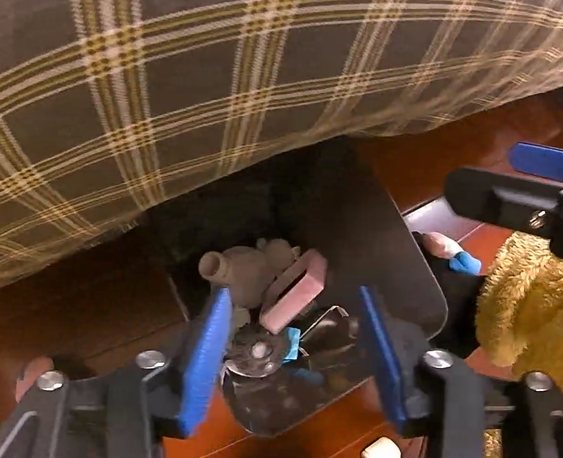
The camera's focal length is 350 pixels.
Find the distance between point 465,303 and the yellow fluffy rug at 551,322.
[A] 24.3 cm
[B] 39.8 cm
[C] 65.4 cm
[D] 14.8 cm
[D]
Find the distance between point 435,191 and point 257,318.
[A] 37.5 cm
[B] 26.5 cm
[A]
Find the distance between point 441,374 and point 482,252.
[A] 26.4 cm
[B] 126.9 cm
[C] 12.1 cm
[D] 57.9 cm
[D]
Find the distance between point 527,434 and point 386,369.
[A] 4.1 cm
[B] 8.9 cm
[A]
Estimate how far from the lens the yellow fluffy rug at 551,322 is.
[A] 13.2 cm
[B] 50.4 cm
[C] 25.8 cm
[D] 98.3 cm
[C]
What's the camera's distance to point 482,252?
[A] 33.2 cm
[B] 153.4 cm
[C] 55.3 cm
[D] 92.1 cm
[C]
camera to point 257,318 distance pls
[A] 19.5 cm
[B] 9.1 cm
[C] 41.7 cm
[C]
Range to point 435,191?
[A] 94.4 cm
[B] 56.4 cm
[B]
